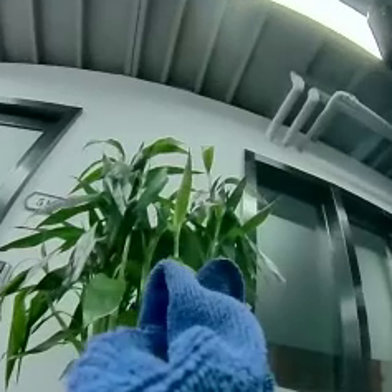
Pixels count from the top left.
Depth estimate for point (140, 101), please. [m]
1.892 m.
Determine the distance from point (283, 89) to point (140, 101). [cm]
119.0 cm.
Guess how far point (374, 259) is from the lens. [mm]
1573 mm.
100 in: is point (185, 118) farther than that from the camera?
No.
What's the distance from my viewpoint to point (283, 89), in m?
2.110 m.
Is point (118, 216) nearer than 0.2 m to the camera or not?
No.
